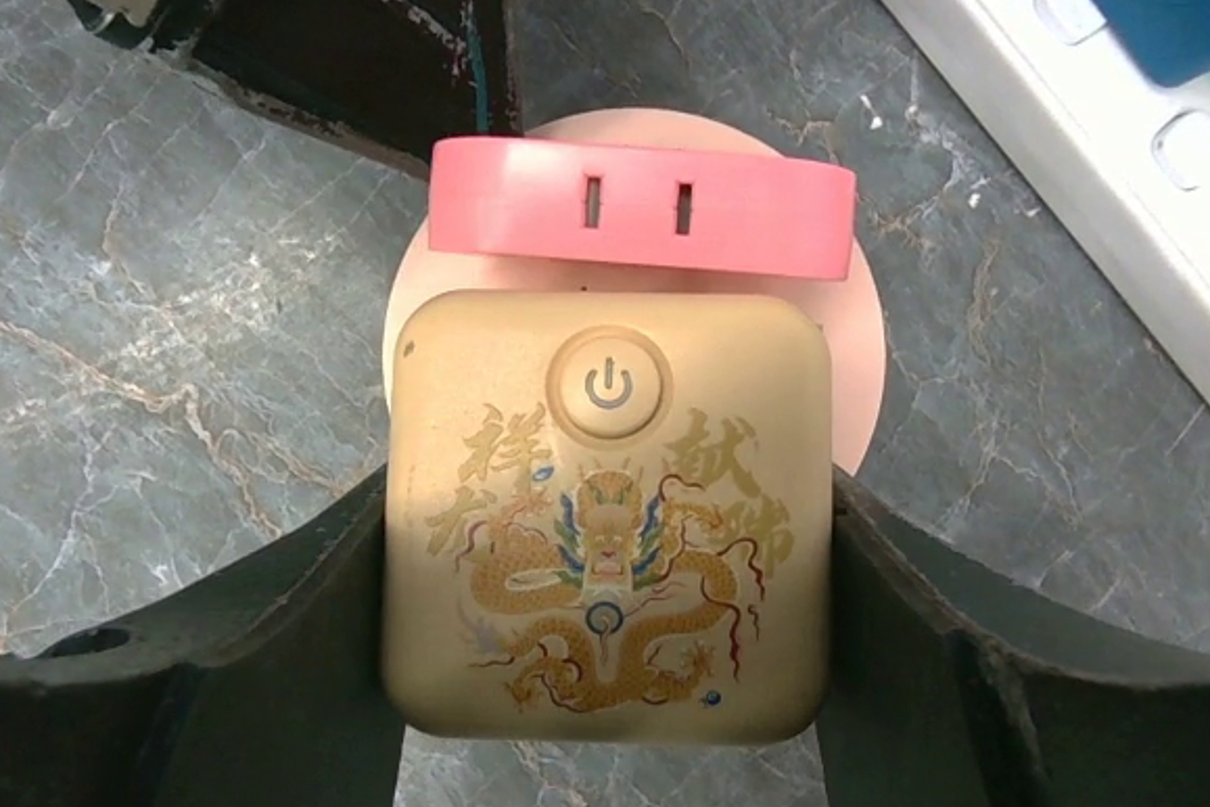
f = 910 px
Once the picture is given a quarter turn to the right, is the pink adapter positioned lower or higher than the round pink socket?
Higher.
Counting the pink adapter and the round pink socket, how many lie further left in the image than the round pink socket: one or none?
One.
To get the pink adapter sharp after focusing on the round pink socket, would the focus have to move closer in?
Yes.
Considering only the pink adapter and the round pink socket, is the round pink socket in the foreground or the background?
The background.
